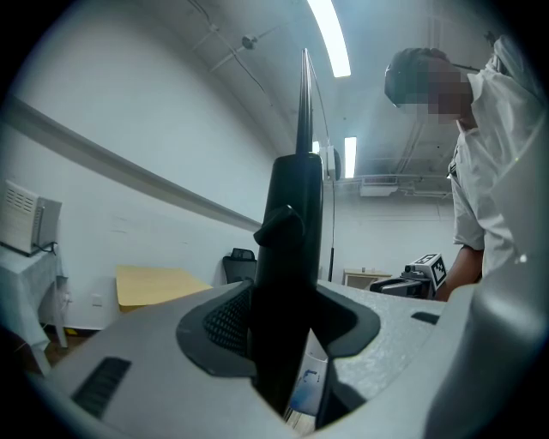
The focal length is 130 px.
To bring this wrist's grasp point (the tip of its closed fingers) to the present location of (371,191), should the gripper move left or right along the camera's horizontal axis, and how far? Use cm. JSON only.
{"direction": "right", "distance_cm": 263.8}

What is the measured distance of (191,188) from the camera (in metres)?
1.196

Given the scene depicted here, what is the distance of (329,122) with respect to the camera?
2.045m

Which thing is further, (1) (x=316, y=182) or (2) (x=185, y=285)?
(2) (x=185, y=285)

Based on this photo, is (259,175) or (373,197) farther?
(373,197)

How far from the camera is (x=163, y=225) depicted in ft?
3.255

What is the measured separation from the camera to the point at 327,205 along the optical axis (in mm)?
4083

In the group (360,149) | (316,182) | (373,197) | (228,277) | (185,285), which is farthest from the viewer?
(373,197)

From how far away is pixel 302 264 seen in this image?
0.275ft

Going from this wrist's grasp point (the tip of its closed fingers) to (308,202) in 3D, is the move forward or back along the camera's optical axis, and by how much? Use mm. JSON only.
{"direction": "back", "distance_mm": 20}

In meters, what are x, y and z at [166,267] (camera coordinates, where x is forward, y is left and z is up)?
(1.010, 1.078, -0.489)

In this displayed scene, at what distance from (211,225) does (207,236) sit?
136 millimetres

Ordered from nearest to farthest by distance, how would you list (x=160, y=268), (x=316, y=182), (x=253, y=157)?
(x=316, y=182) → (x=160, y=268) → (x=253, y=157)

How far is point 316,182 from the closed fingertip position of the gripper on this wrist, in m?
0.085

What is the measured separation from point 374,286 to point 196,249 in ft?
5.164

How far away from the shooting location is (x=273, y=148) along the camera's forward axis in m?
2.595

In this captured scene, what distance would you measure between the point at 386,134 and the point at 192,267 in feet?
13.147

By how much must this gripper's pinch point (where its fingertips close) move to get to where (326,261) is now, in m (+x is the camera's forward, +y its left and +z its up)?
(3.474, -1.465, -1.260)

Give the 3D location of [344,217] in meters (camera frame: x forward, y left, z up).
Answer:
(3.731, -2.090, 0.006)

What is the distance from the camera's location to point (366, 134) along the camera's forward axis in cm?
208.8

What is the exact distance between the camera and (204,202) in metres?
1.396

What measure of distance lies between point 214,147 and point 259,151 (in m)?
0.993

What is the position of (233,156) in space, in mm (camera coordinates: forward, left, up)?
(1678, 599, 860)

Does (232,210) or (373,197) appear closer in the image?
(232,210)

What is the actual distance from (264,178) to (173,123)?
5.509 ft

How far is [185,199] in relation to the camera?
118.9 cm

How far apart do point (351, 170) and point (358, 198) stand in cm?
162.1
